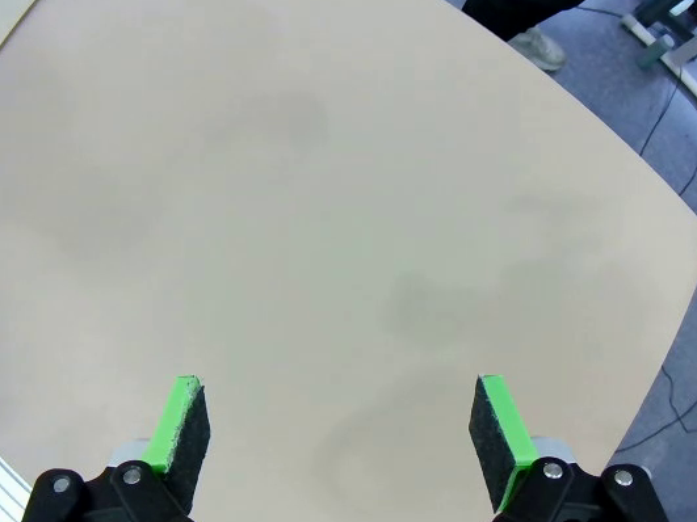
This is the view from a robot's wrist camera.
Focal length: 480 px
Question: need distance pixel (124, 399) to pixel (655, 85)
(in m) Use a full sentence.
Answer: The real-world distance between pixel (124, 399) and pixel (655, 85) is approximately 1.807 m.

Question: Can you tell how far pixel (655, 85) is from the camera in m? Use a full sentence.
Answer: In this image, the depth of pixel (655, 85) is roughly 1.375 m.

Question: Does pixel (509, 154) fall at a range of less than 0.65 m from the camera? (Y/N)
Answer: Y

